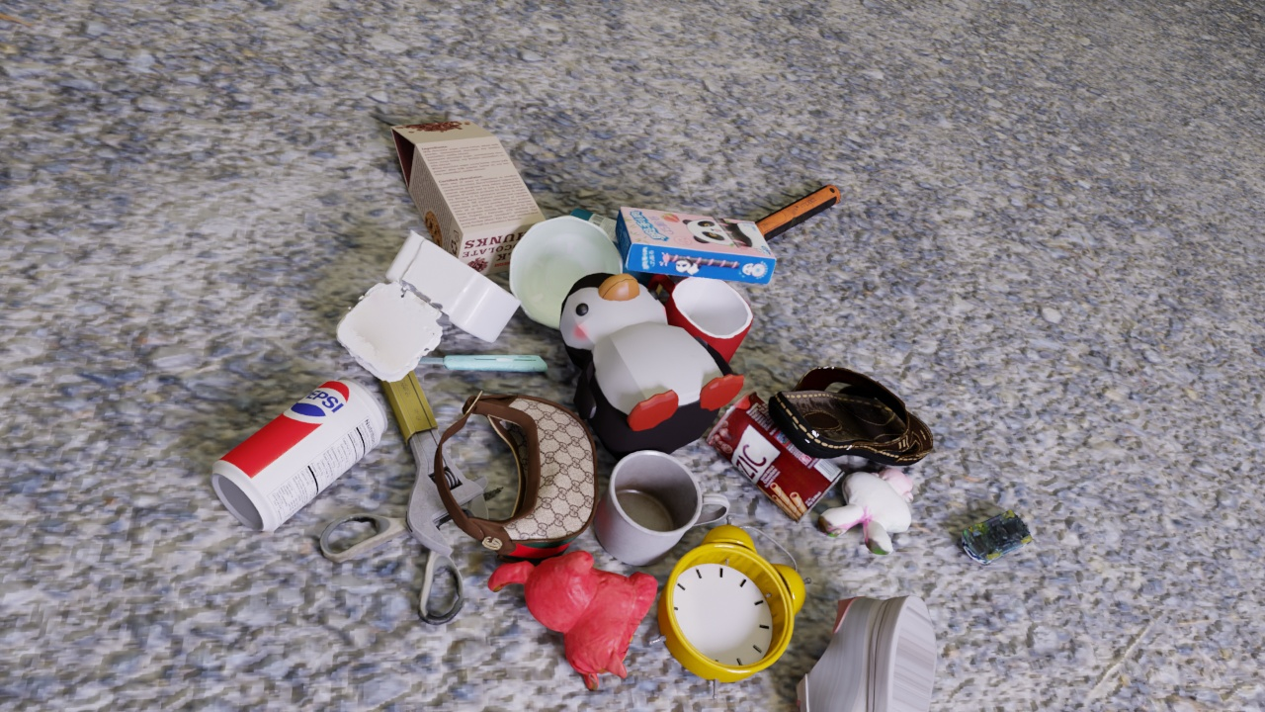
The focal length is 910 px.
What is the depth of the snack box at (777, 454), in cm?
89.0
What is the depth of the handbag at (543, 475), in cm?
79.2
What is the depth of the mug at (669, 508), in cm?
81.2
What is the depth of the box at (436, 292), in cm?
85.1
